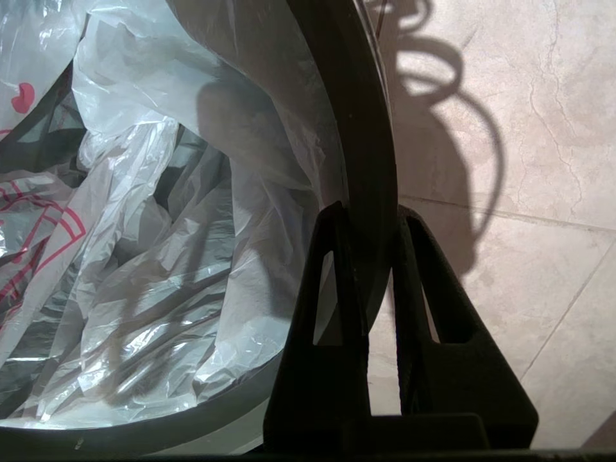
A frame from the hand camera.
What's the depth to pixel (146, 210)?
Around 23.5 cm.
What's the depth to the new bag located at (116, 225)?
Around 23.8 cm.
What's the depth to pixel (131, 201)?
Around 23.7 cm.
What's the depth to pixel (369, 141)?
Around 10.5 cm.
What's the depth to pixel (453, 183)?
Around 39.3 cm.
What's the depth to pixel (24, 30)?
Around 20.0 cm.
